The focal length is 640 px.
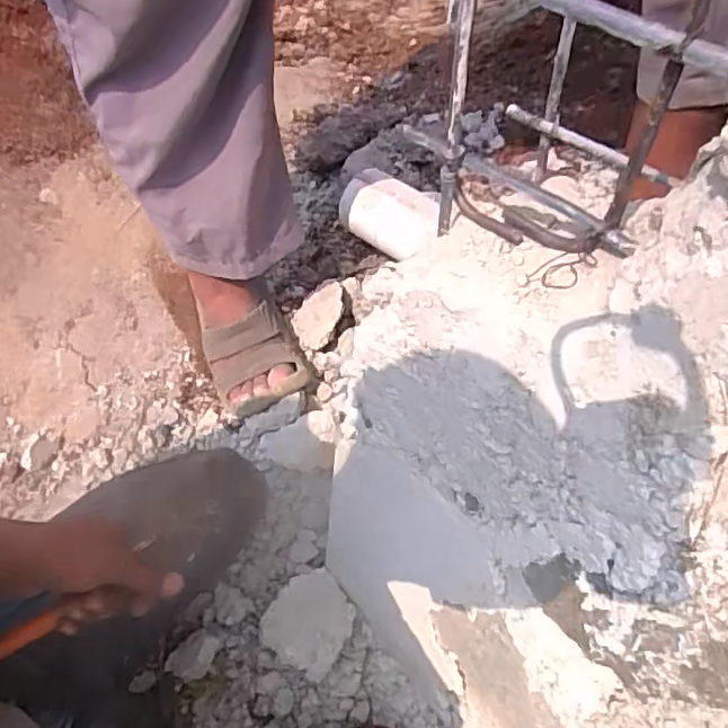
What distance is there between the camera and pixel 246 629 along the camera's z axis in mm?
744

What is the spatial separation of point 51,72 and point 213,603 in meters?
0.950

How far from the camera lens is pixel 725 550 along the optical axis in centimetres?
30.3

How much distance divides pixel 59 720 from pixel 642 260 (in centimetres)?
53.4

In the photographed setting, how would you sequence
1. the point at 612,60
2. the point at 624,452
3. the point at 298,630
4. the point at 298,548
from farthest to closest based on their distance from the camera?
1. the point at 612,60
2. the point at 298,548
3. the point at 298,630
4. the point at 624,452

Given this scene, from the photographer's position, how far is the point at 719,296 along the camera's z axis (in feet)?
0.740

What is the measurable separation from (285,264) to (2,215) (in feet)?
1.448

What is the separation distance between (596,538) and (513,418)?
0.079 metres

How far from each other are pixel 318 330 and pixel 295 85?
1.792 feet

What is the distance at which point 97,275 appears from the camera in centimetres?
94.5

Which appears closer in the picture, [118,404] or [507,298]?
[507,298]

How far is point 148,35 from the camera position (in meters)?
0.533

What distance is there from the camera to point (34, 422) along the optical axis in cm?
87.3

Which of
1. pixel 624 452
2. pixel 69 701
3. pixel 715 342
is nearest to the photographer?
pixel 715 342

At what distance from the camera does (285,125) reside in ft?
3.687

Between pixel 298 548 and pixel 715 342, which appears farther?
pixel 298 548

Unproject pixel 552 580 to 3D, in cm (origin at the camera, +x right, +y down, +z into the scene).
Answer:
(11.8, 13.6, 40.2)

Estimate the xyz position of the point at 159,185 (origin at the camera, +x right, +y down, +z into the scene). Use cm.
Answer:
(-21.9, -19.1, 68.7)

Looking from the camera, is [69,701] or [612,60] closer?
[69,701]

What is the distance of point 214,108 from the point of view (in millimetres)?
618

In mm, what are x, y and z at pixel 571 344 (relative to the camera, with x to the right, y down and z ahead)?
(95, -9, 293)

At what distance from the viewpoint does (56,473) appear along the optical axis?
2.785 ft

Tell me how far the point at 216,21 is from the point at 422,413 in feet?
1.211
